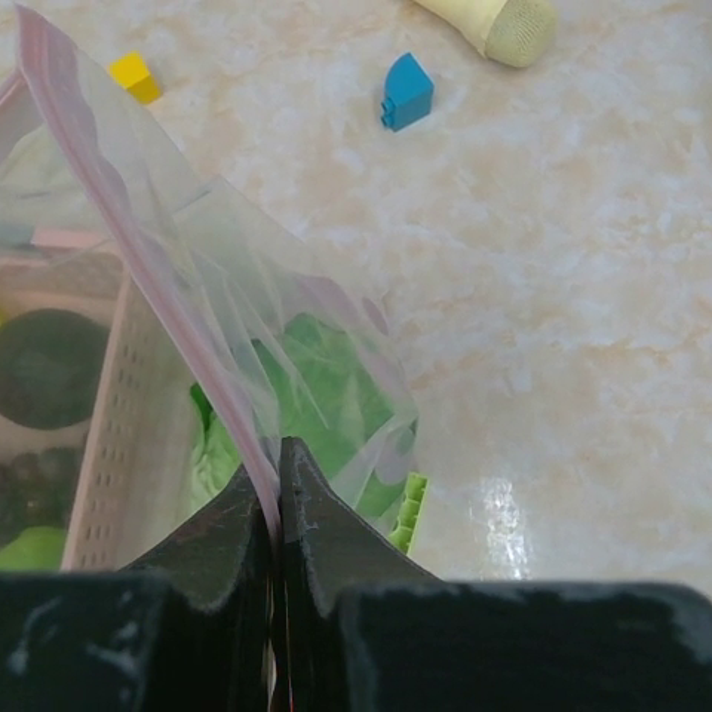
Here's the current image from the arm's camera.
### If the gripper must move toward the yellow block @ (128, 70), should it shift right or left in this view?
Left

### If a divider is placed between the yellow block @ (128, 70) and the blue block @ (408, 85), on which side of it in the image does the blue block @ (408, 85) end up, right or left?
Right

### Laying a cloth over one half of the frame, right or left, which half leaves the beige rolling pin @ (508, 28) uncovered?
Left

